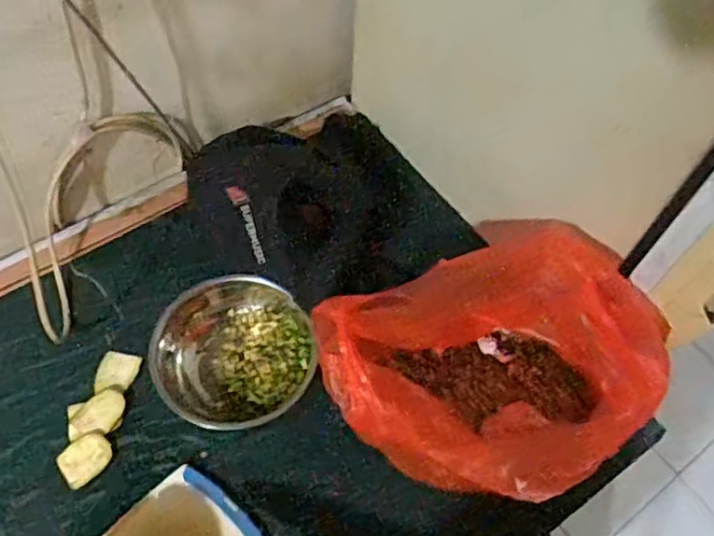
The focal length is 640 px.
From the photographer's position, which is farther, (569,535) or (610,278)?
(569,535)

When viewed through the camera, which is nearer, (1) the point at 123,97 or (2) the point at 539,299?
(2) the point at 539,299

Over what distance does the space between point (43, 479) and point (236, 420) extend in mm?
214

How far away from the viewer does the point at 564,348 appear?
0.65 metres

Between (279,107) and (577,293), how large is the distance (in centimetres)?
55.4

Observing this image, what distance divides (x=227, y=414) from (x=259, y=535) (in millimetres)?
133

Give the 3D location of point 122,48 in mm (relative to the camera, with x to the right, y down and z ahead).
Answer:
(-260, -244, 707)

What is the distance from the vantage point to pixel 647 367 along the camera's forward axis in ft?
1.94

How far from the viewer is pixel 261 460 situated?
27.44 inches

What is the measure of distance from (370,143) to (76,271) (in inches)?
17.38

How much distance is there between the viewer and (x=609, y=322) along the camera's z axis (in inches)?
24.36

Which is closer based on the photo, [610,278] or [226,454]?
[610,278]

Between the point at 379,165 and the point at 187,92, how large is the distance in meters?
0.28

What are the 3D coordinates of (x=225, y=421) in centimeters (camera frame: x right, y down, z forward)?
(-14.6, 17.1, 70.8)

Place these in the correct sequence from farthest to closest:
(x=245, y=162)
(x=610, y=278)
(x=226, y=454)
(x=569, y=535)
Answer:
(x=569, y=535) > (x=245, y=162) > (x=226, y=454) > (x=610, y=278)

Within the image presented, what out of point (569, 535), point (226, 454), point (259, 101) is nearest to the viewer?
point (226, 454)

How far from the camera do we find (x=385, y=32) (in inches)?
33.01

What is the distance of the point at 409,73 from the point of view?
33.14 inches

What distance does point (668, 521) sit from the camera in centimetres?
139.8

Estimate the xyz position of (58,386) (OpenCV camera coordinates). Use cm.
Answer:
(-34.8, 13.7, 74.0)

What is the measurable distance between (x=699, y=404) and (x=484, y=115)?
4.144 ft

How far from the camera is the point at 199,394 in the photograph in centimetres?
71.8

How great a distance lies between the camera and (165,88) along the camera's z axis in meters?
0.79
